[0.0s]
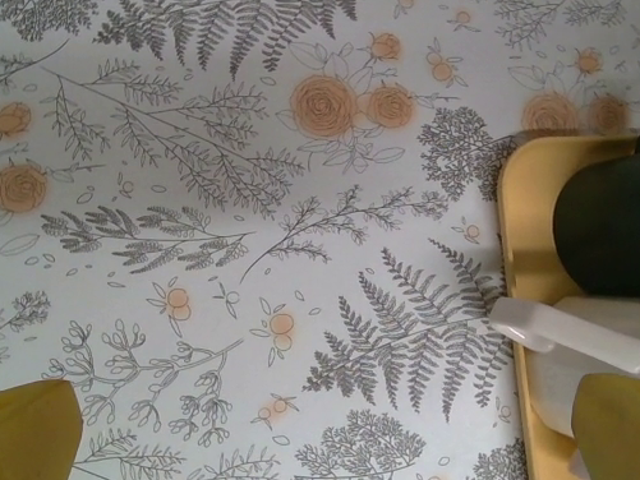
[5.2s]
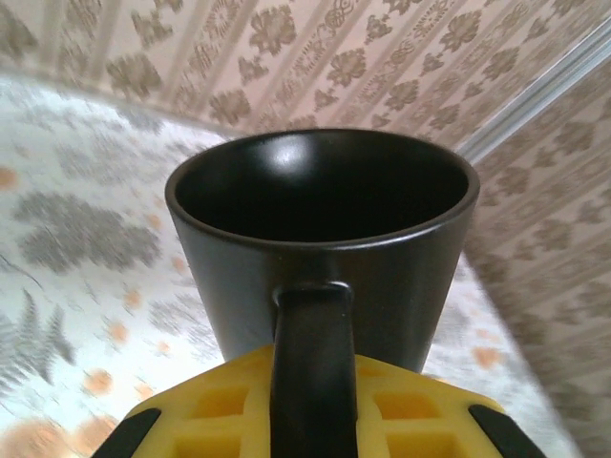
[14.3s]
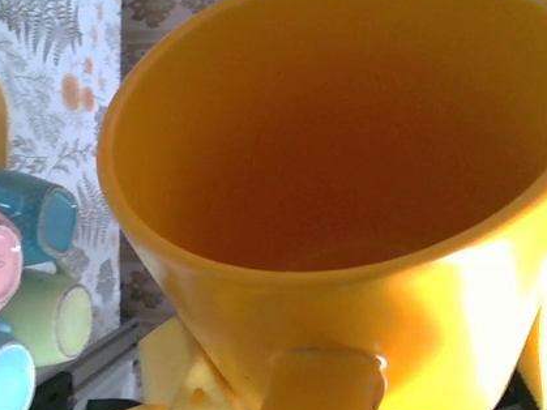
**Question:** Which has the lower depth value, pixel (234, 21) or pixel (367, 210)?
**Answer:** pixel (234, 21)

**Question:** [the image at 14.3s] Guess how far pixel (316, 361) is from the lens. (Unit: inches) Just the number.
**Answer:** 2.8

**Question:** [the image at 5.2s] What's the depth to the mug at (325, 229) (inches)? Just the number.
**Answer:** 6.2

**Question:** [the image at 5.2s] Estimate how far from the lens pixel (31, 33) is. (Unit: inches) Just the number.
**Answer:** 16.4

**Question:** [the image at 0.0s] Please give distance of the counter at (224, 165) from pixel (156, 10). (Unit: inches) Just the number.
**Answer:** 4.0

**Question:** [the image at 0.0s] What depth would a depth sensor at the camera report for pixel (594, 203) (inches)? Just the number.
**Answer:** 10.7

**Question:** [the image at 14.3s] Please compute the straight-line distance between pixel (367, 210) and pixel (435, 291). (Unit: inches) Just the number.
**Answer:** 3.0

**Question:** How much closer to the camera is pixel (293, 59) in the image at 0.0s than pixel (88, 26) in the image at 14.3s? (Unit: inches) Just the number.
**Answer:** 12.2

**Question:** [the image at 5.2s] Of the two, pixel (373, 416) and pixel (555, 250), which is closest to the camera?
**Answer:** pixel (373, 416)

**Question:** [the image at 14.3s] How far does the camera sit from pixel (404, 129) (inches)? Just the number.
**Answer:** 4.8

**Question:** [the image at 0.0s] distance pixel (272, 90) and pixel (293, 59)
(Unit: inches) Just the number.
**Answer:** 0.9

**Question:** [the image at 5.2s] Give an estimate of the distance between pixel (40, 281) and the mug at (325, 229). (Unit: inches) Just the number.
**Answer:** 11.1

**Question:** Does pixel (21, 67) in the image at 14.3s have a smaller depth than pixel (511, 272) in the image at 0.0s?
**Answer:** no

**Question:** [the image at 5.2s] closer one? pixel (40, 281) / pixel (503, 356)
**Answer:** pixel (40, 281)

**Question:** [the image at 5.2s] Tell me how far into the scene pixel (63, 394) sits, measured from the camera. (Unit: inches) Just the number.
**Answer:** 10.9

